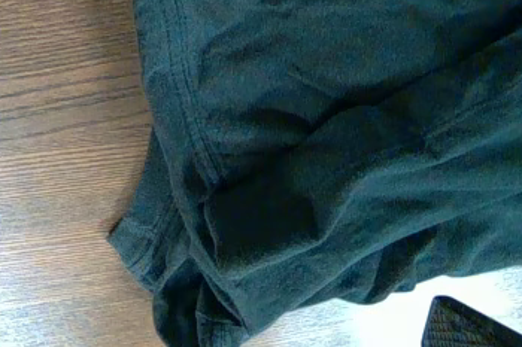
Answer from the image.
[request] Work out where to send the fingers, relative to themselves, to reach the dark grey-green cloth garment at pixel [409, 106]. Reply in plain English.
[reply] The three-part move needed to put the fingertips on the dark grey-green cloth garment is 0.089 meters to the right, 0.003 meters up and 0.116 meters forward.
